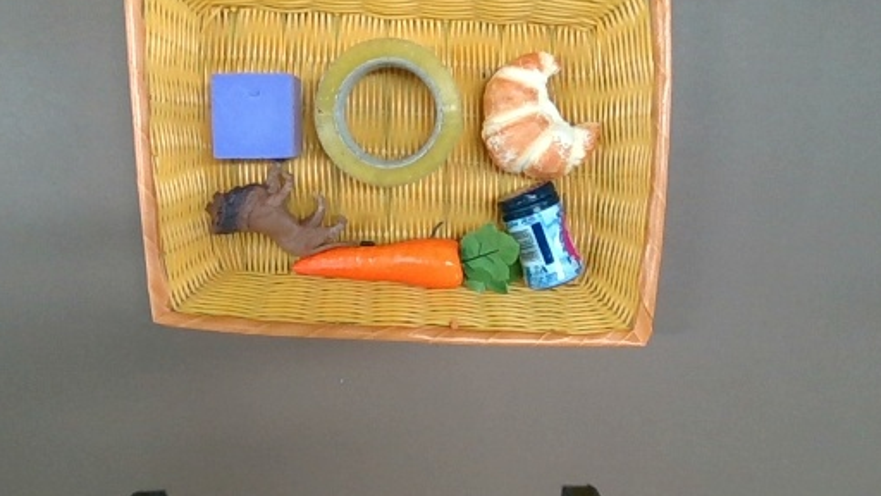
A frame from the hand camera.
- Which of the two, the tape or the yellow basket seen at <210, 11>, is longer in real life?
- The yellow basket
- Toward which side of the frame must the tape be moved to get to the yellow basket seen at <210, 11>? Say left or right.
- Left
